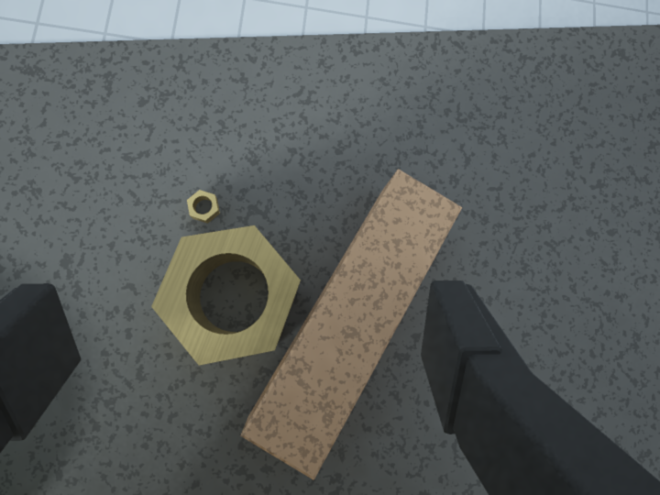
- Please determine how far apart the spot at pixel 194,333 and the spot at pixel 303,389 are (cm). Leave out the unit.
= 4
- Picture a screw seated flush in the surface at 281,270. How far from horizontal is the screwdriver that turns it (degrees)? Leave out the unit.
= 90
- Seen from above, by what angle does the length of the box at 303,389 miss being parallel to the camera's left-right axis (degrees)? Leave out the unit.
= 59
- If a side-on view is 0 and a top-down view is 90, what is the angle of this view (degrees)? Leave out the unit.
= 79
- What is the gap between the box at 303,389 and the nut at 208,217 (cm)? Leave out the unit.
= 5
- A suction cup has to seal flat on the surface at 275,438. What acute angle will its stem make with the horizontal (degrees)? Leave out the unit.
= 90
